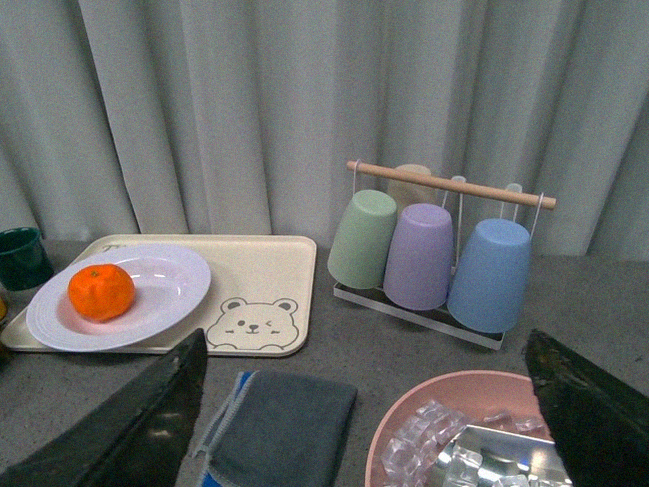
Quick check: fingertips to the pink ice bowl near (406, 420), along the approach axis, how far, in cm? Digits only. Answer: 12.7
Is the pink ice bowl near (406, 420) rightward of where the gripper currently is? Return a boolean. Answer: True
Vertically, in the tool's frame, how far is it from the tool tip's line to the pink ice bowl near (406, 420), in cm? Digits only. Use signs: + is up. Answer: -20.1
